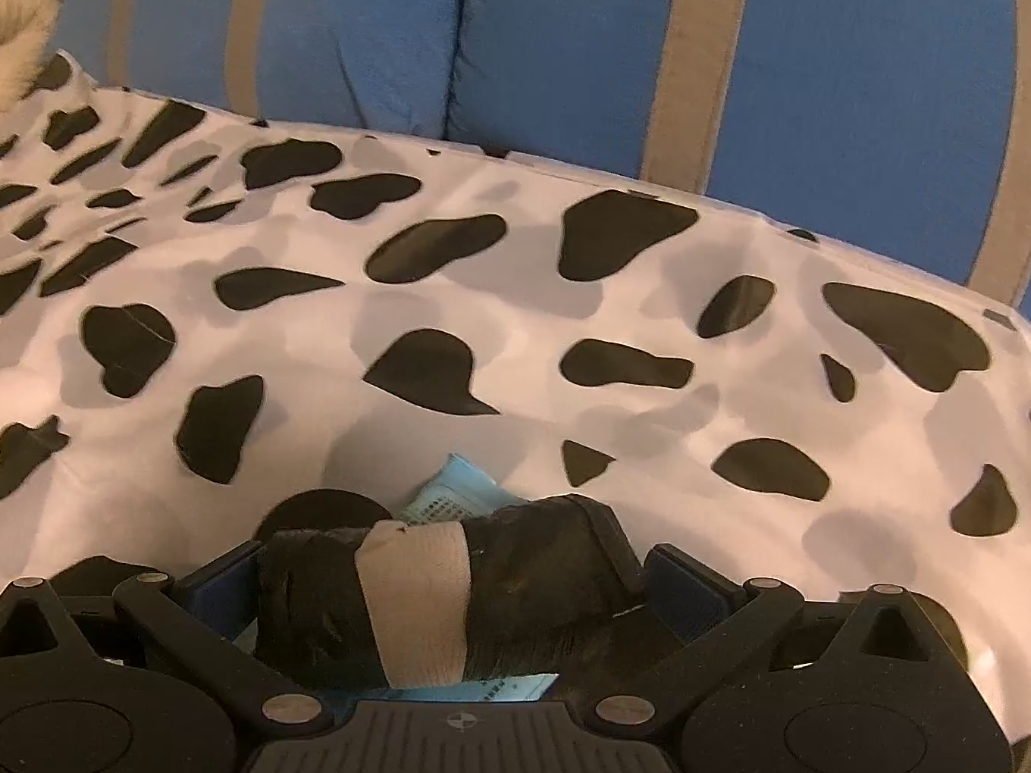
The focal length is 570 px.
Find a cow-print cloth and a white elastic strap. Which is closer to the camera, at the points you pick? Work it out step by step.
Cow-print cloth: pixel (163, 320), depth ≈ 27.0 cm
White elastic strap: pixel (412, 570), depth ≈ 12.0 cm
Compare the depths: 12.0 < 27.0
Answer: white elastic strap
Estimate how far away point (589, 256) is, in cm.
30.9
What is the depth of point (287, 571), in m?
0.119
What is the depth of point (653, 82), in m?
0.293
